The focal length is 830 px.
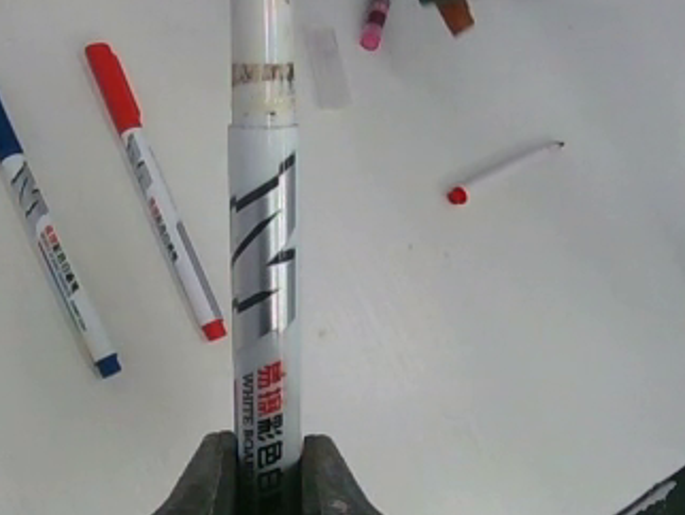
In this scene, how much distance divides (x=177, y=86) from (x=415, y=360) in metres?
0.171

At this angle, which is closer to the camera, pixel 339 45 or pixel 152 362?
pixel 152 362

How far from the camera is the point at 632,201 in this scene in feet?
1.633

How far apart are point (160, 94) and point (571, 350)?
0.247m

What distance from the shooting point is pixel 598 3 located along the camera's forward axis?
0.532m

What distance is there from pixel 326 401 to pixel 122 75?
0.172m

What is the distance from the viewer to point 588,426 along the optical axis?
0.437 m

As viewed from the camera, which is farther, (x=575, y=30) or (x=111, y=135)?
(x=575, y=30)

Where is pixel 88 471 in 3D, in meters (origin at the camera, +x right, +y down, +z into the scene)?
(-0.102, 0.086, 0.321)

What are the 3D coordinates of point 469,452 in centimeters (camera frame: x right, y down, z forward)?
(6.1, 9.5, 40.2)

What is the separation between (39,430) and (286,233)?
0.244 meters

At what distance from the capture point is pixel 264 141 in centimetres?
10.9

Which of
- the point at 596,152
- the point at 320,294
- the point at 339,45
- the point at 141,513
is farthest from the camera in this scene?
the point at 596,152

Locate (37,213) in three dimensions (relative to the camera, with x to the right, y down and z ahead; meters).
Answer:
(-0.125, -0.018, 0.335)

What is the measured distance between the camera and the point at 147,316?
1.152ft

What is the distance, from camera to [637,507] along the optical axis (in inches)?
17.14

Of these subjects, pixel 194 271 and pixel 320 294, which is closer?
pixel 194 271

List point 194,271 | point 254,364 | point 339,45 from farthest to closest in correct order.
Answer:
point 339,45 > point 194,271 > point 254,364

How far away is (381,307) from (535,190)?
12.2 cm

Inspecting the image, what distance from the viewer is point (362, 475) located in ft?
1.225

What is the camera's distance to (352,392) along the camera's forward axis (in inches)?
15.09

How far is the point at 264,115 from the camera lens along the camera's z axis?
10.8cm

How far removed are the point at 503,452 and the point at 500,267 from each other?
9.6 cm
